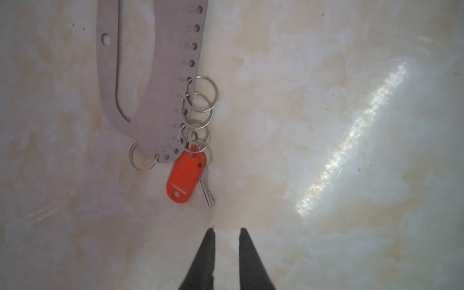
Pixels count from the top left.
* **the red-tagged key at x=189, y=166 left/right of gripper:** left
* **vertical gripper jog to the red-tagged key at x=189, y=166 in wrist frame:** up 1.7 centimeters
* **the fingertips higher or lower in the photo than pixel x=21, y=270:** higher
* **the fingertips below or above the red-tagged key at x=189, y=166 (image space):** below
